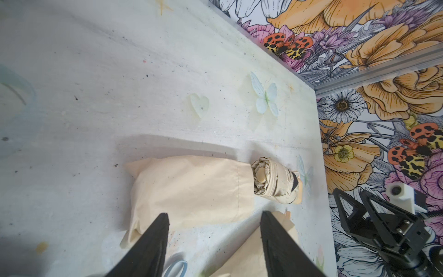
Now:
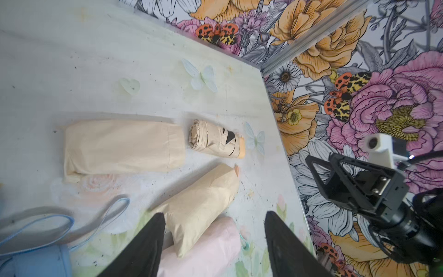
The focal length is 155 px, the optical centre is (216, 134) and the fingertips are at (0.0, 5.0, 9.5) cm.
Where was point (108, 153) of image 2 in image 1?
[176, 207]
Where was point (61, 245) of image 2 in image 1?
out of view
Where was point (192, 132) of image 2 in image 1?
[256, 171]
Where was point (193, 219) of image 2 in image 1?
out of view
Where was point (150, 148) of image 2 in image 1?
[219, 196]
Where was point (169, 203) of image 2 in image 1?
[231, 273]
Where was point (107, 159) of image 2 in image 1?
[175, 214]
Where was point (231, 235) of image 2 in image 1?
out of view
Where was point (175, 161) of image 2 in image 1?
[243, 214]
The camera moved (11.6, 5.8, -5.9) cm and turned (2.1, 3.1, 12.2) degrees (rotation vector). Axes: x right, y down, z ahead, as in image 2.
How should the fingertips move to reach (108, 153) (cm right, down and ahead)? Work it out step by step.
In image 1: (176, 207)
Lens distortion: small
With the camera's turn undone = (176, 207) rotated by (-2.1, -3.1, -12.2) degrees = (184, 223)
Parallax in x = 184 - 108 = 76 px
Pixels from centre = 184 - 216 = -32 px
Depth = (focal length * move right - pixels from centre * move ahead) / parallax = (155 * 11.6 - (-32) * (-5.9)) / 76 = (1798 - 188.8) / 76 = 1609.2 / 76 = 21.2 cm
Right of the camera = (x - centre x) * depth / focal length = (108 - 216) * 21.2 / 155 = -14.8 cm
Down from the camera = (y - centre y) * depth / focal length = (153 - 134) * 21.2 / 155 = 2.6 cm
From the fingertips = (right, down, depth) - fingertips = (-14.8, 2.6, 21.2) - (0.0, 5.0, 9.5) = (-14.8, -2.4, 11.7) cm
Would closing now pinch that exact spot? no
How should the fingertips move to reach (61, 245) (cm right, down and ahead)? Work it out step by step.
In image 1: out of view, so can't triangulate
Depth ≈ 16.9 cm
Right of the camera ≈ -16.9 cm
Down from the camera ≈ 11.4 cm
From the fingertips = (right, down, depth) - fingertips = (-16.9, 11.4, 16.9) - (0.0, 5.0, 9.5) = (-16.9, 6.4, 7.4) cm
Would closing now pinch that exact spot? no
